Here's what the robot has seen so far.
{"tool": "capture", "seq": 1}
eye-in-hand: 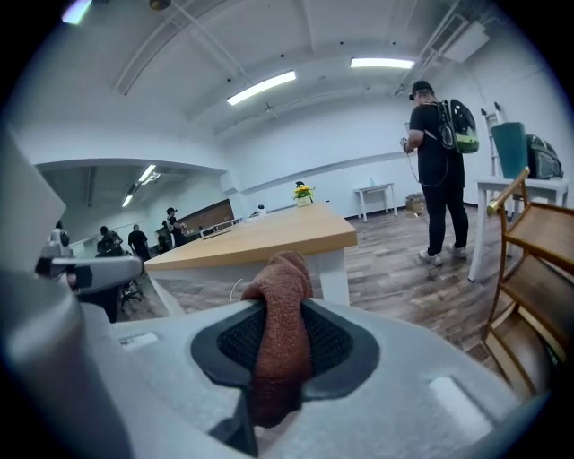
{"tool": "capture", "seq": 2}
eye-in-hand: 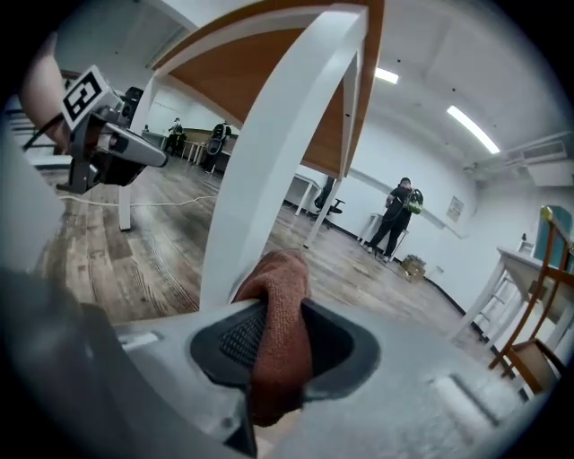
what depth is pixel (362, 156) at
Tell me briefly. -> Depth: 2.63 meters.
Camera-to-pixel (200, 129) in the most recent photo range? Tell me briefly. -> About 4.16 meters.
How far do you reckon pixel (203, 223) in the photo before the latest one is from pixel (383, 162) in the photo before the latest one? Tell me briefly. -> I'd say 5.72 meters.
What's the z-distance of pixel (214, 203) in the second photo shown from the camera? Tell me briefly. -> It's 1.30 meters away.
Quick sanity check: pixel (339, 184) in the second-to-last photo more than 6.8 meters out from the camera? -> no
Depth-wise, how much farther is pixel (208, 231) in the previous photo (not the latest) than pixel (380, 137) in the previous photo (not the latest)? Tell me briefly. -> About 1.83 meters further away.
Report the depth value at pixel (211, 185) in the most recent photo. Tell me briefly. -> Roughly 1.96 meters from the viewpoint.
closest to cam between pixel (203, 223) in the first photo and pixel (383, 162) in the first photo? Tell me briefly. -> Should be pixel (383, 162) in the first photo.
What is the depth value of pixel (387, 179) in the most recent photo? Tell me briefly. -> Depth: 2.56 meters.
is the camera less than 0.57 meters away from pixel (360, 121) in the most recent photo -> yes
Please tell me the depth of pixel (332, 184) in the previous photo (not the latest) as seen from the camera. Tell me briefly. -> 3.14 meters, roughly.
